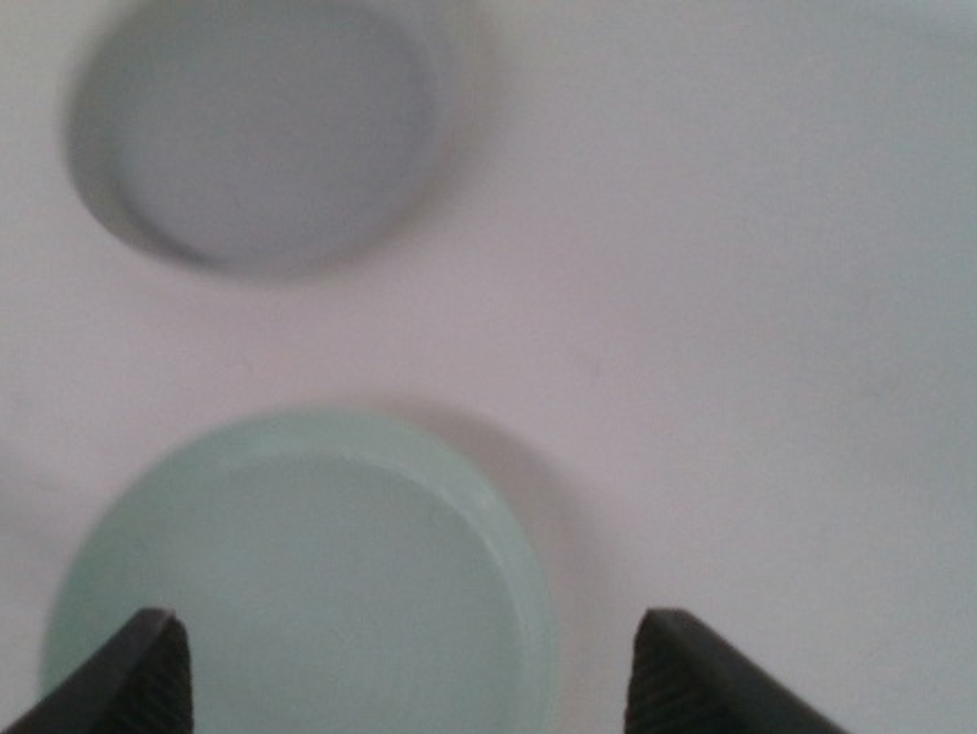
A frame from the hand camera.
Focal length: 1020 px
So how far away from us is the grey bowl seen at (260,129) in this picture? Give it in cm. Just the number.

48.1

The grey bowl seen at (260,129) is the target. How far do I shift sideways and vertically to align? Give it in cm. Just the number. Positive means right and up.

[-5.2, 3.1]

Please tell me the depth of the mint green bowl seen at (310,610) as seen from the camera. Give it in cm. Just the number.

37.3

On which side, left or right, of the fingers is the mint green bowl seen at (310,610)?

left

